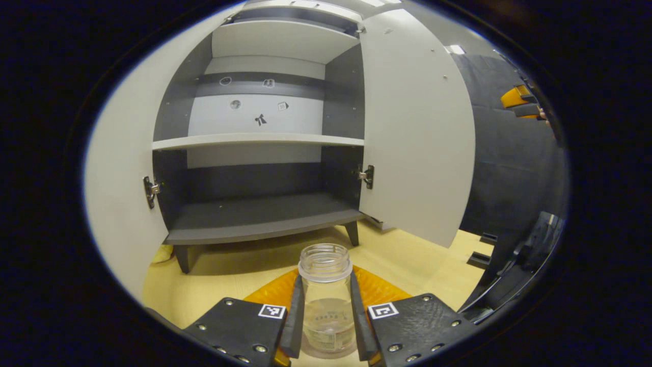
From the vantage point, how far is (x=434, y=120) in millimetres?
227

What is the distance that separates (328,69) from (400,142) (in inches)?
20.83

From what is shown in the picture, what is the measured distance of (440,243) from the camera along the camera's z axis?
0.773ft

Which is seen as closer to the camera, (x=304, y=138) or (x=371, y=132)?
(x=304, y=138)

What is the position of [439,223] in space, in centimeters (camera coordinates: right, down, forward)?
(21.3, 7.7, 24.0)

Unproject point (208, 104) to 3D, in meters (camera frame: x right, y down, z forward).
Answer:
(-0.411, -0.325, 0.391)

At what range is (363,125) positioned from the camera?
40.6cm

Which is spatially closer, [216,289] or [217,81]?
[216,289]

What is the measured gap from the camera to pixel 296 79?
1.687 feet

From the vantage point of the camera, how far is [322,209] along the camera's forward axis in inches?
17.50

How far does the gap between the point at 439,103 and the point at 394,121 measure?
0.119m

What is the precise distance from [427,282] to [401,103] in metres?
0.496

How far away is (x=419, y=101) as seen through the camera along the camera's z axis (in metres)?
0.242

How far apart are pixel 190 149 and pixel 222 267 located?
0.445 metres

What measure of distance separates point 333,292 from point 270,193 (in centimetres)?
52.6

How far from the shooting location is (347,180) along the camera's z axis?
476 mm

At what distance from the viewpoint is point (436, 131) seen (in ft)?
0.750

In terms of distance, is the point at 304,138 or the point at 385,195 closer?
the point at 304,138

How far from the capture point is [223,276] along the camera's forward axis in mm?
284

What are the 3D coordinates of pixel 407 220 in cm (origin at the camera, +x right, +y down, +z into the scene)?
(17.5, 8.3, 30.8)

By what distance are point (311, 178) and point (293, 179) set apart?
74 mm
